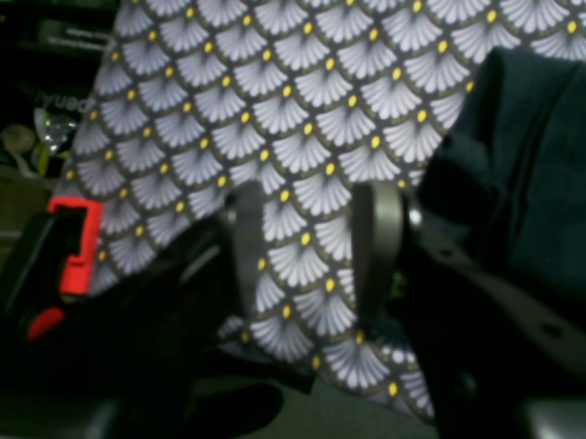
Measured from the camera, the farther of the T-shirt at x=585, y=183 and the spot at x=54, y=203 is the spot at x=54, y=203.
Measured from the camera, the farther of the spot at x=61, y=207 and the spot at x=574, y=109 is the spot at x=61, y=207.
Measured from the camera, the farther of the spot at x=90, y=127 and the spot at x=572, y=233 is the spot at x=90, y=127.
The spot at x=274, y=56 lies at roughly 19.7 cm from the camera.
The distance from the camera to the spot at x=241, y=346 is 17.7 cm.
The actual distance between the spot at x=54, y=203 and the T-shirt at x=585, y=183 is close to 28.8 cm.
